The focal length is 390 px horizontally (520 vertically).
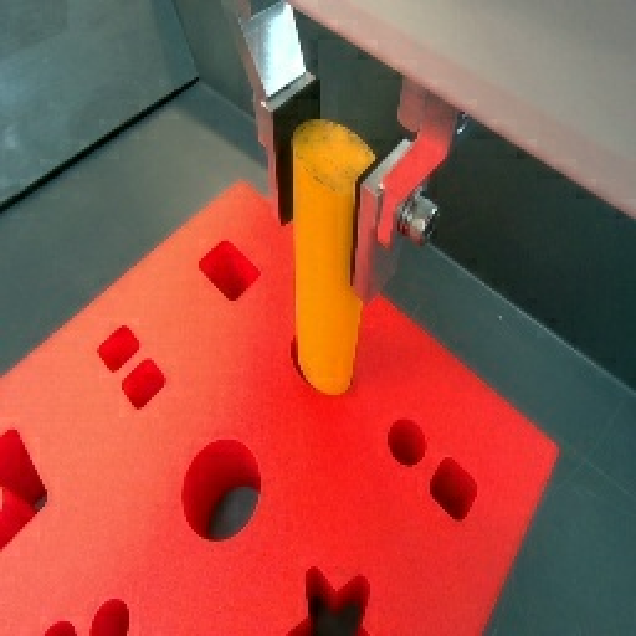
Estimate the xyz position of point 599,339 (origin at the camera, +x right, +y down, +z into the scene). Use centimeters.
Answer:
(18.7, 1.0, 24.9)

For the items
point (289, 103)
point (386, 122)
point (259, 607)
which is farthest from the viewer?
point (386, 122)

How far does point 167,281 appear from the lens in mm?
232

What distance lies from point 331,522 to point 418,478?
42mm

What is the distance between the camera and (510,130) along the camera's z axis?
0.069 m

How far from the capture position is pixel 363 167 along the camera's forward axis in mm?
127

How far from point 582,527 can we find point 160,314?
251 mm

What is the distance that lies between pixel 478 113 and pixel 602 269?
0.217 metres

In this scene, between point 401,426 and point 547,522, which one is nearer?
point 401,426

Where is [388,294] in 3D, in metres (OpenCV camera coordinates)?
(0.058, -0.013, 0.288)

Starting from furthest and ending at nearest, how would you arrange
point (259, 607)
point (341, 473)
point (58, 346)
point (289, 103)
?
point (58, 346), point (341, 473), point (259, 607), point (289, 103)

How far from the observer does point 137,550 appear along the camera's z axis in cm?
16.3

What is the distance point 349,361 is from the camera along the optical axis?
0.180 meters

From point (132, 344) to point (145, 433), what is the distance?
0.170 feet

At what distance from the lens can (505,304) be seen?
0.921 feet

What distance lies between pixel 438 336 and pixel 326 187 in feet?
0.576

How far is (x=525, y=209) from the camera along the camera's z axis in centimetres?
25.1

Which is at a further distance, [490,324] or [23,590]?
[490,324]

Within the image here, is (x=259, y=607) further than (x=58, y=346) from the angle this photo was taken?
No

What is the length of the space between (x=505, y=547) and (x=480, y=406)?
0.050 metres

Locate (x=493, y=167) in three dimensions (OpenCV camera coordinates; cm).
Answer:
(12.1, -7.5, 25.5)

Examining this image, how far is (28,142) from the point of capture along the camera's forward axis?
0.350 meters

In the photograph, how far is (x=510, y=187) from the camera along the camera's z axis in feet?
0.828
